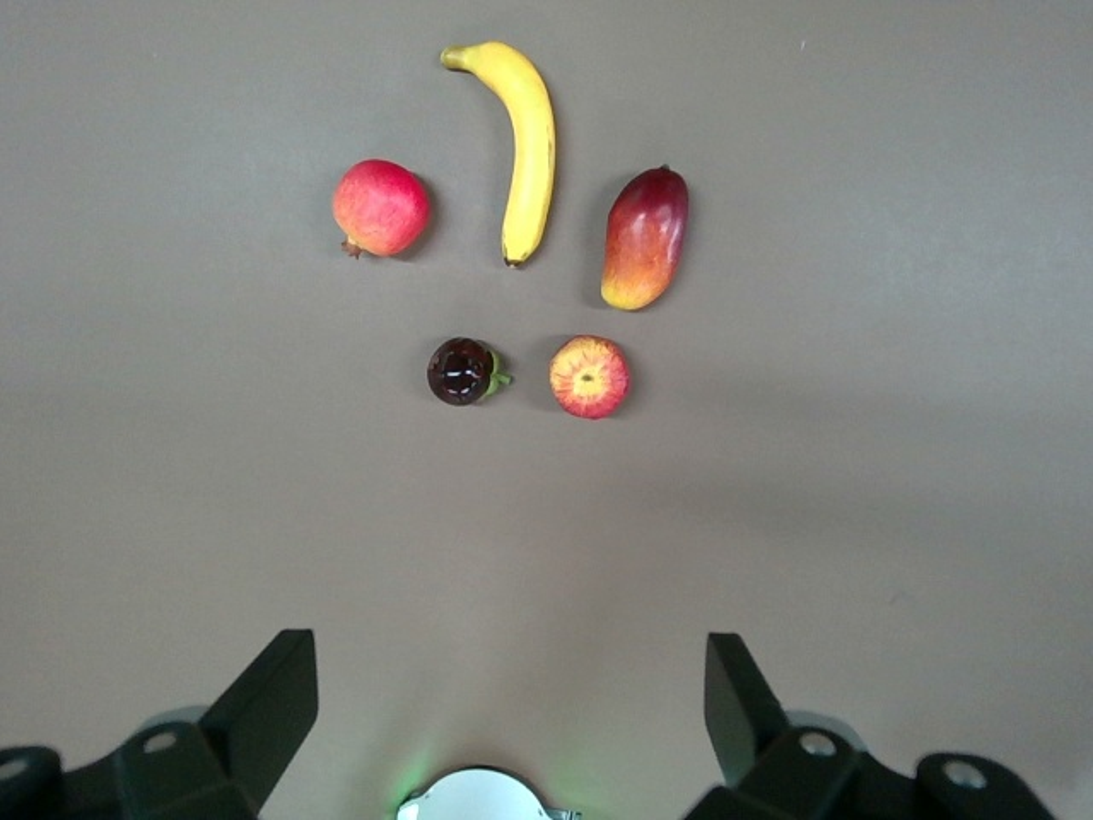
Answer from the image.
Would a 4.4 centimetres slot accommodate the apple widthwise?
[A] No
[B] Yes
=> A
